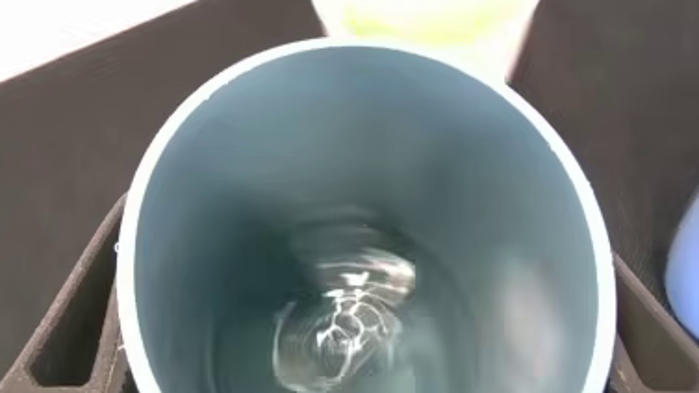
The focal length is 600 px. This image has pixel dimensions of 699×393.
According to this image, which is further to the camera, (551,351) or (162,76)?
(162,76)

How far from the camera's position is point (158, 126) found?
0.33 meters

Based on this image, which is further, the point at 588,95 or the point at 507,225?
the point at 588,95

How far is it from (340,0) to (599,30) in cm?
15.0

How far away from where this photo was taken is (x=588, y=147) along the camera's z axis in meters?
0.29

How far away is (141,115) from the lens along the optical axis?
33.9 cm

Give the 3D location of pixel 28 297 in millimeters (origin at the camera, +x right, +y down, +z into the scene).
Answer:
(-171, 54, 301)

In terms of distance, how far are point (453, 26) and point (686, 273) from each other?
0.13 metres

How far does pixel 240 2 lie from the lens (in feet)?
1.18

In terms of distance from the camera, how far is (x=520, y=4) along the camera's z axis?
220 mm

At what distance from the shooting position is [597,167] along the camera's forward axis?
284 millimetres

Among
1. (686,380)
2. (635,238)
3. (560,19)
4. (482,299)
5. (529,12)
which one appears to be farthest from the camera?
(560,19)

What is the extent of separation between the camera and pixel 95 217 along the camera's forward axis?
315 millimetres

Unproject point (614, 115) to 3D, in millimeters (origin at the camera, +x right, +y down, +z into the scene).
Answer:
(122, -37, 294)

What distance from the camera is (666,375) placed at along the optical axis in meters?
0.09

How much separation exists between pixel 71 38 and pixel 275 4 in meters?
0.13

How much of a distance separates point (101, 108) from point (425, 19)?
0.20 metres
